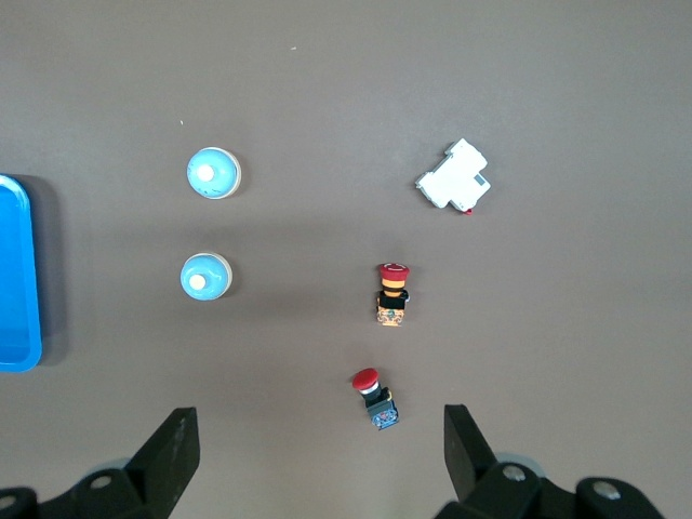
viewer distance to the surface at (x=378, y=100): 52 centimeters
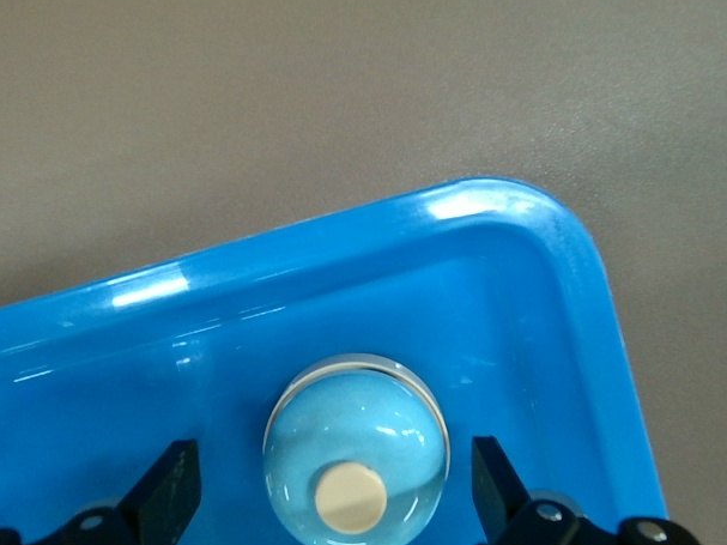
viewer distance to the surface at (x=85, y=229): 17 centimeters
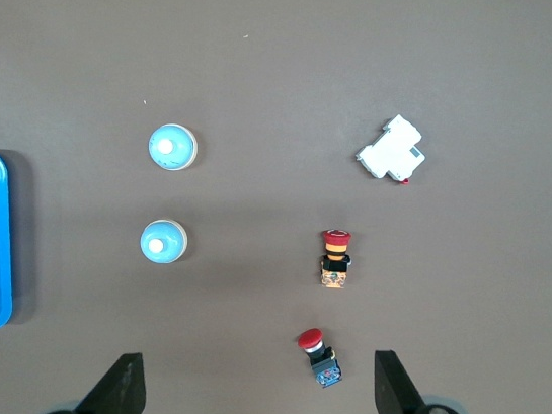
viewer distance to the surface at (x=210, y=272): 58 centimeters
